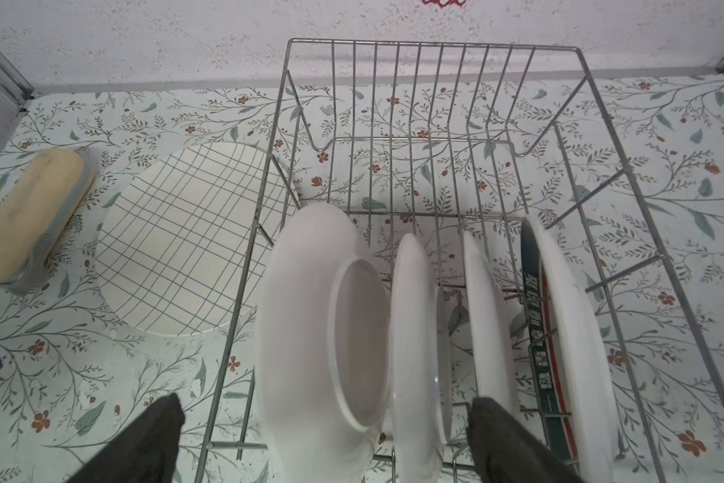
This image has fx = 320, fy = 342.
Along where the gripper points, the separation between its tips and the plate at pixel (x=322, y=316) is 9.3 cm.
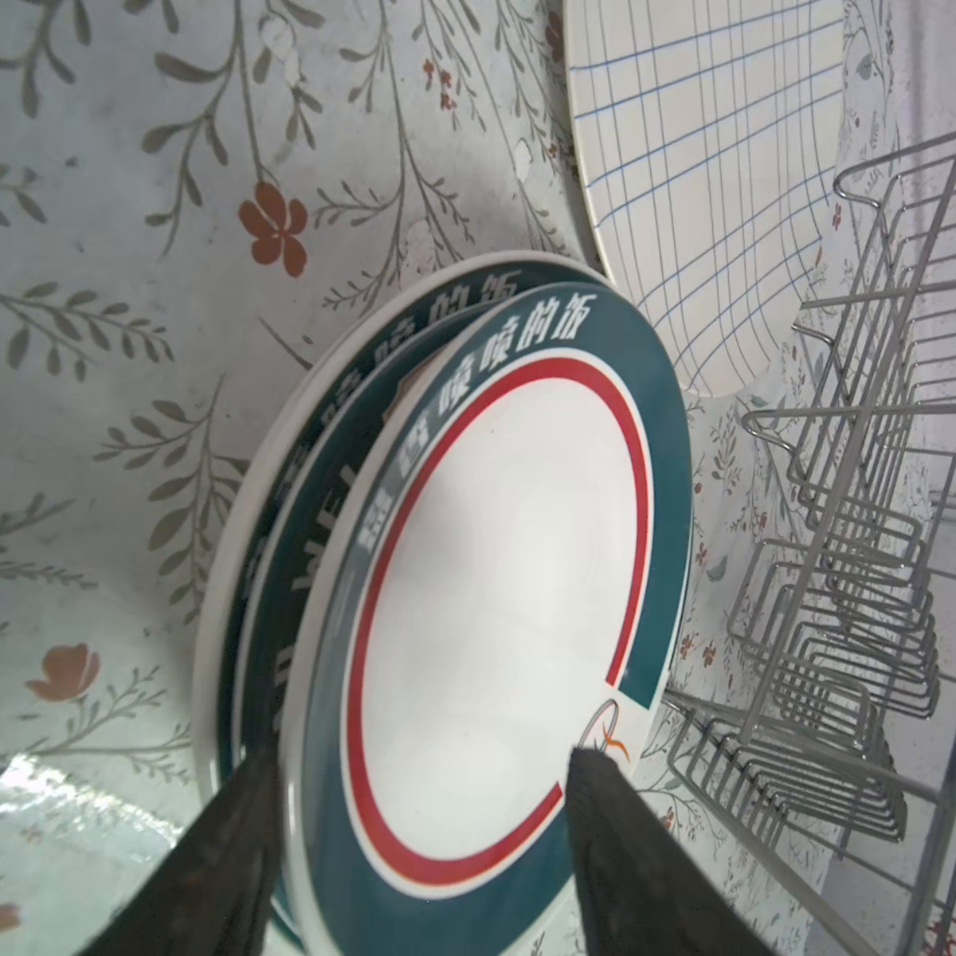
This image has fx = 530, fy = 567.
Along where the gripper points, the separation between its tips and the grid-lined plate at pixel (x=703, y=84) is 21.3 cm.
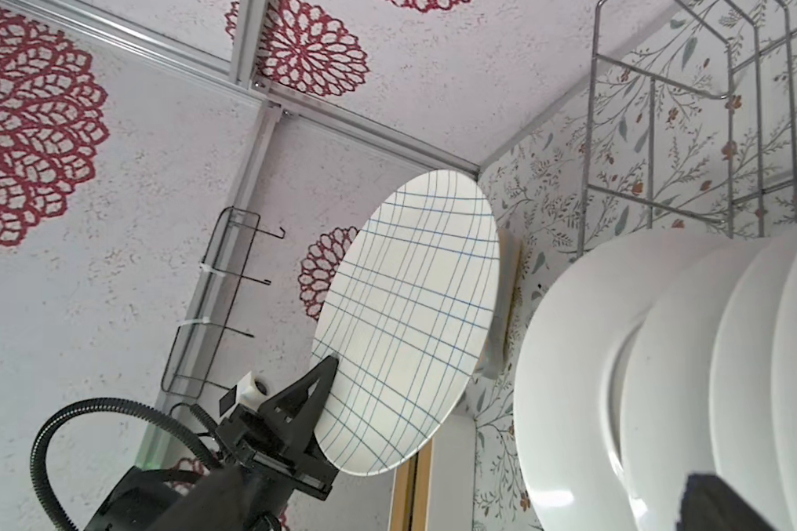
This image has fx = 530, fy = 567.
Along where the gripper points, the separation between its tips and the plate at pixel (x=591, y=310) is 17.4 cm.
